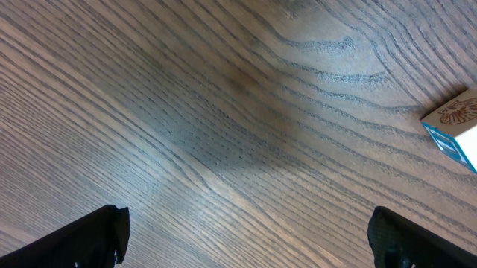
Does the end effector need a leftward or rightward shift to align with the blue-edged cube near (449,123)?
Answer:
right
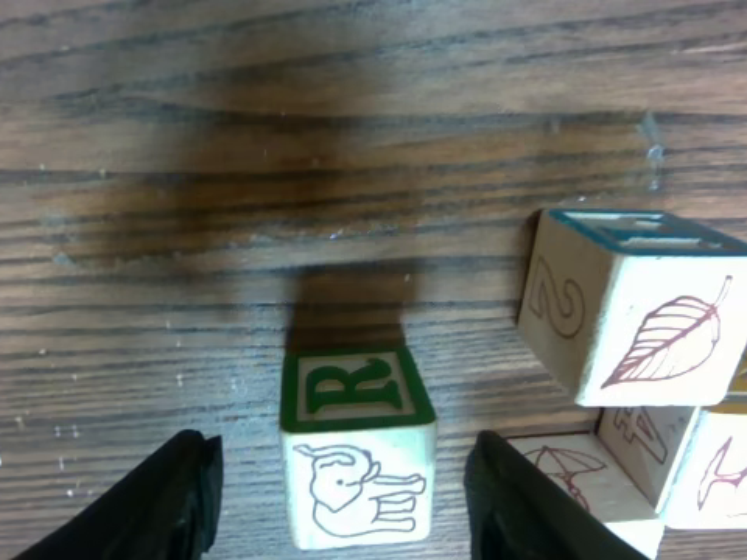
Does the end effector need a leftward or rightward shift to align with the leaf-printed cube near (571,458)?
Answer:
right
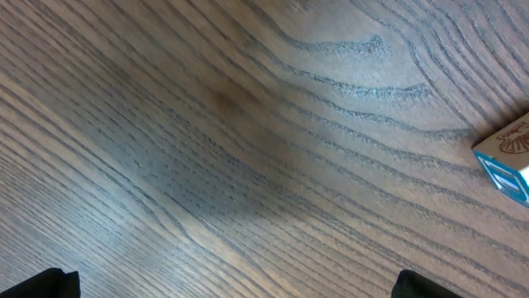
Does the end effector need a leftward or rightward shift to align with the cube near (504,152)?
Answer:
right
